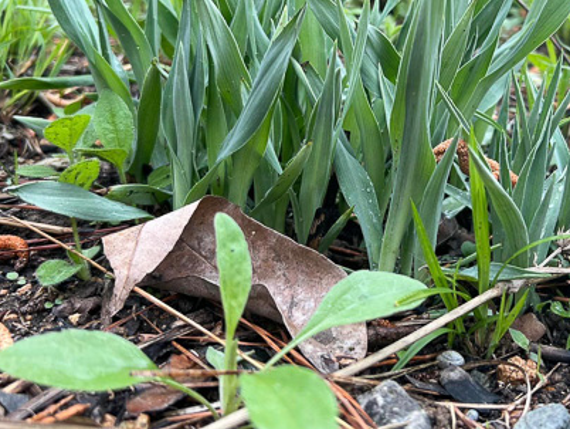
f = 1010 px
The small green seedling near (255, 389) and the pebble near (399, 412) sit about 5.7 centimeters from each other.
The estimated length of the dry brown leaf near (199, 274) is 9.1 centimeters.
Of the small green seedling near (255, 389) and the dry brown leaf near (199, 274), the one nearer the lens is the small green seedling.
